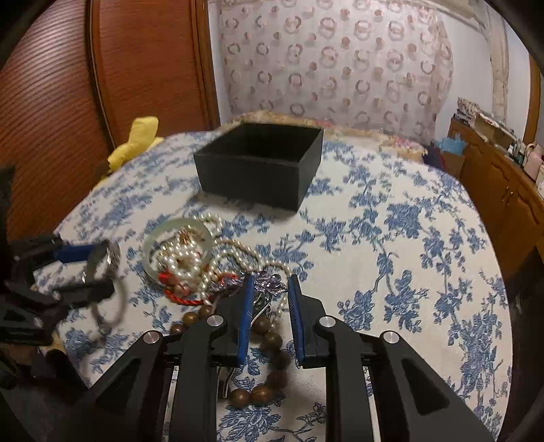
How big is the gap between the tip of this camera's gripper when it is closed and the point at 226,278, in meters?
0.046

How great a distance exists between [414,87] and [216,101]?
1.984 meters

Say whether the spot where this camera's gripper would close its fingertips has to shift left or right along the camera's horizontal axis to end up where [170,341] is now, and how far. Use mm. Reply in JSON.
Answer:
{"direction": "left", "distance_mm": 41}

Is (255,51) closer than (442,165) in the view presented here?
No

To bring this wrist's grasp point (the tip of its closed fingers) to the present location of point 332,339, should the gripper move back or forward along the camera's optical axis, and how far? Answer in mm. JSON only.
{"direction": "back", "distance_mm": 61}

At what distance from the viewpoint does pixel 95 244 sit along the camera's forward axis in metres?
0.148

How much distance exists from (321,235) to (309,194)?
0.067 metres

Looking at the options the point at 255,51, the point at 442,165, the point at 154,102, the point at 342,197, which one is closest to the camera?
the point at 342,197

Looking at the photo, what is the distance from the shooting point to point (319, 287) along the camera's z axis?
161mm

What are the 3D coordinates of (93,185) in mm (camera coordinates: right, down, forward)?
(-563, -140, 476)

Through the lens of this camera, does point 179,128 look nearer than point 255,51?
Yes

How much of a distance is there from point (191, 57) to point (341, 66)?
1.326m

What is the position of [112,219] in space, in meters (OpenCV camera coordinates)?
(-0.230, -0.014, 0.240)

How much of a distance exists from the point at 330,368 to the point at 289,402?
0.250ft

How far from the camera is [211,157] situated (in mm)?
214

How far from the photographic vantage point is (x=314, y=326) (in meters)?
0.078

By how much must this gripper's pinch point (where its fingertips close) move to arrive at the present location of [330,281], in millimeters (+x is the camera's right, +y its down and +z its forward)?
(47, 6, 34)

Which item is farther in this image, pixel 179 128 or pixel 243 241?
pixel 179 128

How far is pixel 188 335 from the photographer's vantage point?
6.7 centimetres

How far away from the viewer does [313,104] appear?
177.9 cm

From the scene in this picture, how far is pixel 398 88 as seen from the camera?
1326 mm

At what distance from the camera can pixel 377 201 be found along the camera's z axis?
23.4 cm

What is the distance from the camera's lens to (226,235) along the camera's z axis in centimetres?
20.7

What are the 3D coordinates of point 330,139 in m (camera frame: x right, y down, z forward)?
(0.338, -0.507, 1.080)

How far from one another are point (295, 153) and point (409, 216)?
0.183m

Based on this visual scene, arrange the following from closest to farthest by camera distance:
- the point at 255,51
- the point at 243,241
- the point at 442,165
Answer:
the point at 243,241 < the point at 442,165 < the point at 255,51

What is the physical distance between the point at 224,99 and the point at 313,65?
1044 millimetres
